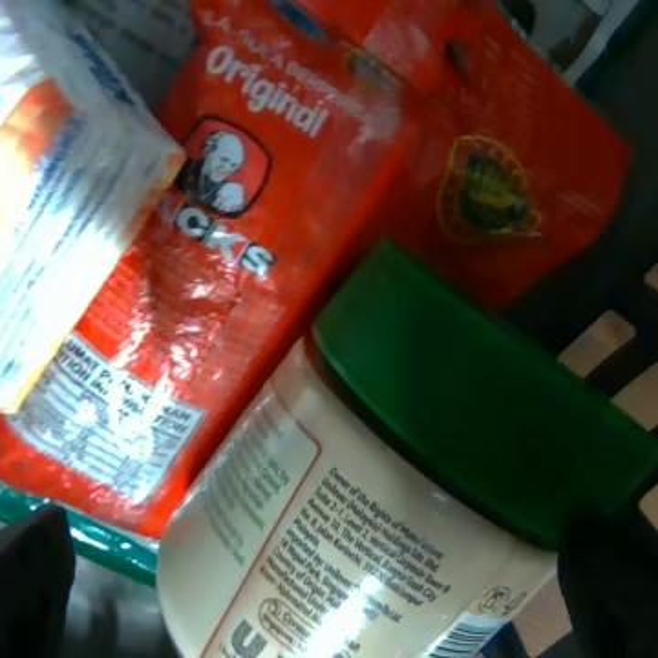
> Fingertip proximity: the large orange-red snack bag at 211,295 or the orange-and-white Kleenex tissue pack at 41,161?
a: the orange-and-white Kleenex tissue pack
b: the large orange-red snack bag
b
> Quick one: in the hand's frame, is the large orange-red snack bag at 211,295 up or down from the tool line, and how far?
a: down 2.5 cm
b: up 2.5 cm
b
